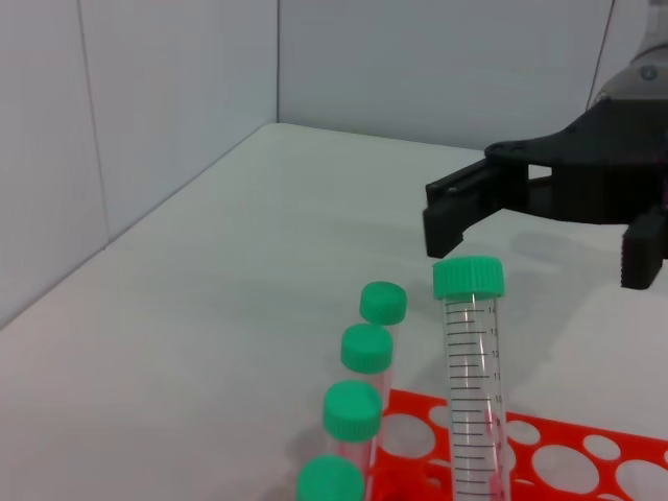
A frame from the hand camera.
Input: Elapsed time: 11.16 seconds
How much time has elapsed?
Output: The elapsed time is 11.16 seconds.
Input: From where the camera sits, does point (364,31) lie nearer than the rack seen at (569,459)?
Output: Nope.
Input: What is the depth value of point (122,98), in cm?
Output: Approx. 50.0 cm.
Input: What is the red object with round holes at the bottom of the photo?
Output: A rack
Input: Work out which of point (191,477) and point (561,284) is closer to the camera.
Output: Point (191,477).
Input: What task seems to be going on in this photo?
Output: Handling capped tubes
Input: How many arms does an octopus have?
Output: Eight
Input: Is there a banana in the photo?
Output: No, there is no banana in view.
